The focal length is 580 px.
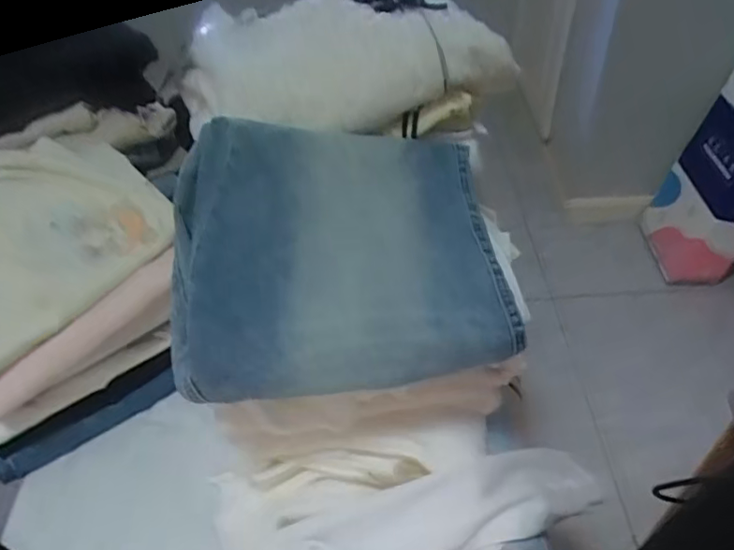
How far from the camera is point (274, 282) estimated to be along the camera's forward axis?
465 mm

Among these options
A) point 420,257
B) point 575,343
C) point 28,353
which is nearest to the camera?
point 420,257

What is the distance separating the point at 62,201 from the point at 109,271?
4.18 inches

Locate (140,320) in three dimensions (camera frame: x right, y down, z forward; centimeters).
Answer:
(-24.1, 4.9, 63.1)

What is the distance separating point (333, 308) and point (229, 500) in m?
0.26

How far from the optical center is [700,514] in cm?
45.5

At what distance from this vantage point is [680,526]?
459 mm

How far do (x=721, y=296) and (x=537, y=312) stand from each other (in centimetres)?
42.4

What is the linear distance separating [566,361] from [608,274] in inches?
14.17

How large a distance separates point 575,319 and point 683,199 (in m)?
0.34

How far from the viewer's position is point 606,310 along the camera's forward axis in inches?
50.57

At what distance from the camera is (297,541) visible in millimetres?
522

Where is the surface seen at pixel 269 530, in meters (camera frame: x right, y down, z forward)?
(-0.089, 0.235, 0.531)

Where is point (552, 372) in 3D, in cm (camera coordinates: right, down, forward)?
(35.8, 18.8, 109.8)

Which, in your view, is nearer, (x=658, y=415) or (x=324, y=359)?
(x=324, y=359)

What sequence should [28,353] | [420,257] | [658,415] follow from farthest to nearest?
[658,415]
[28,353]
[420,257]

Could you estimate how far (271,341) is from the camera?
446mm

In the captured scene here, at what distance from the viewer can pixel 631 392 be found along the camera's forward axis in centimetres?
108.4

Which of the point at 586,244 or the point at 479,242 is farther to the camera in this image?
the point at 586,244

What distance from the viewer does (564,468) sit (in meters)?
0.60

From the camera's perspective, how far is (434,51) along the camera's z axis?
52.1cm

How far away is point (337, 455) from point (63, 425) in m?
0.31

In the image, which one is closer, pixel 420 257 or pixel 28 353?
pixel 420 257
